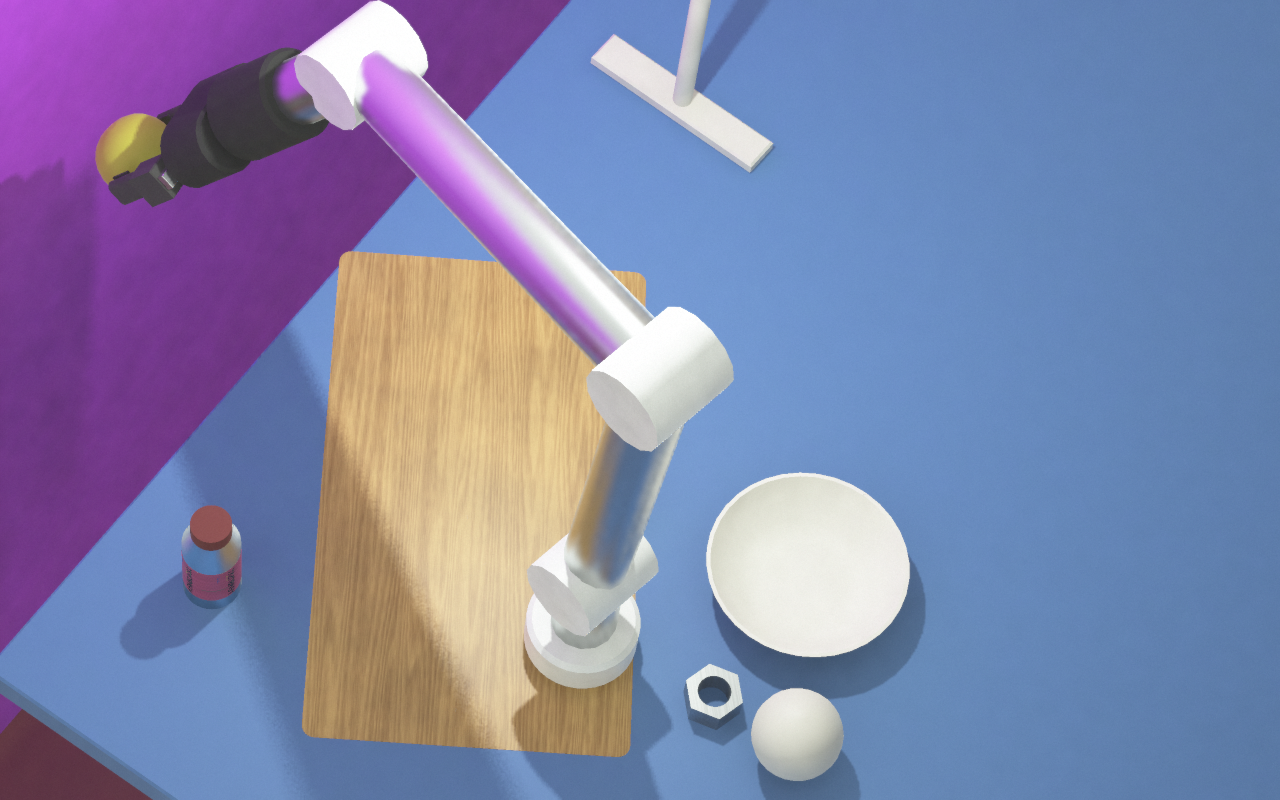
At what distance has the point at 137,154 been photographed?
108.54 inches

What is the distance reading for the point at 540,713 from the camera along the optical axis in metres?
2.704

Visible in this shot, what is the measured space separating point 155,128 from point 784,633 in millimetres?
601

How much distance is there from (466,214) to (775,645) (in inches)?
17.40

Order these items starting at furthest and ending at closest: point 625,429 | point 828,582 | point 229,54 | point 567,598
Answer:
point 229,54 → point 828,582 → point 567,598 → point 625,429

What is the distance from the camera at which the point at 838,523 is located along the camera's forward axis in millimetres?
2788

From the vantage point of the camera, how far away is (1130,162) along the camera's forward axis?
298.3 centimetres

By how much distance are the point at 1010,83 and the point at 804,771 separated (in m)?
0.656

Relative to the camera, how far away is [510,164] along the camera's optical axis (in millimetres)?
2927

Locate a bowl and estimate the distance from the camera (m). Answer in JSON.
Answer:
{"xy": [807, 564], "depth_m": 2.778}

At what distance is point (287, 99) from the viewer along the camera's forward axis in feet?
8.642

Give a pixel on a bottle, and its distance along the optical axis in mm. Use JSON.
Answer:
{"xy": [211, 558], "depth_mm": 2654}

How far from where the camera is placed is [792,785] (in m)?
2.695

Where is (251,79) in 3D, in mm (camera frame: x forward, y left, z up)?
(2646, 277, 229)

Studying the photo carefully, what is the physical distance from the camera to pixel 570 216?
2.909 m

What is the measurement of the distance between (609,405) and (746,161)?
0.627m

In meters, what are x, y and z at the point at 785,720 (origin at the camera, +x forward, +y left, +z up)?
(2.649, -0.104, -0.229)

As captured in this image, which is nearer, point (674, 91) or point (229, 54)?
point (674, 91)

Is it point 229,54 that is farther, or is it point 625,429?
point 229,54
